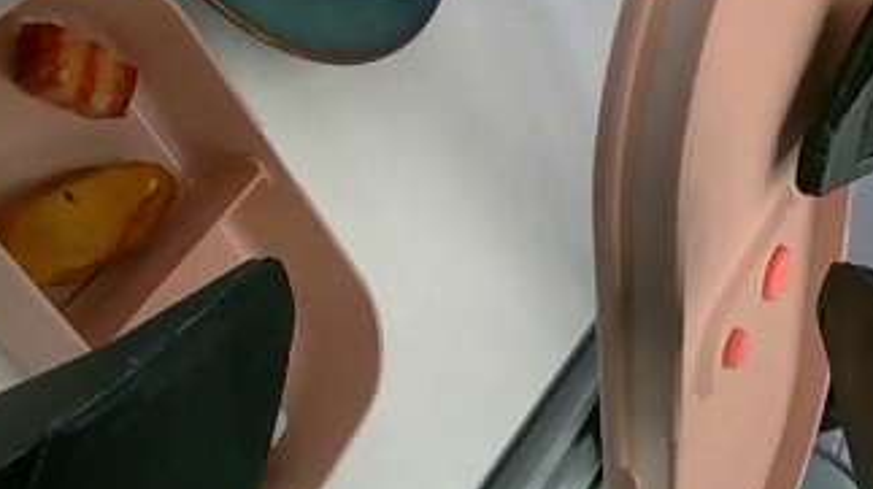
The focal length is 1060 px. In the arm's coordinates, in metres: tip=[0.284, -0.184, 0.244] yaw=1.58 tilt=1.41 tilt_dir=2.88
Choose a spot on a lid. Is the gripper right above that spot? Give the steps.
Lid: at (706, 325)
Where the gripper would land: (560, 281)
Error right in the picture ~ 0.022 m
Error up in the picture ~ -0.003 m
Picture right, in the arm's axes = (cos(yaw), sin(yaw)) = (cos(1.58), sin(1.58)) = (-0.009, 1.000)
Picture up, in the arm's axes = (-sin(yaw), cos(yaw)) = (-1.000, -0.009)
Move = error right * picture right + error up * picture up = 0.022 * (-0.009, 1.000) + (-0.003) * (-1.000, -0.009) = (0.003, 0.022) m
Goal = tip + move = (0.284, -0.184) + (0.003, 0.022) = (0.287, -0.162) m
Distance to move = sqrt(0.003**2 + 0.022**2) = 0.022 m
Lined up (within 0.02 m)? 0.022 >= 0.02, so no
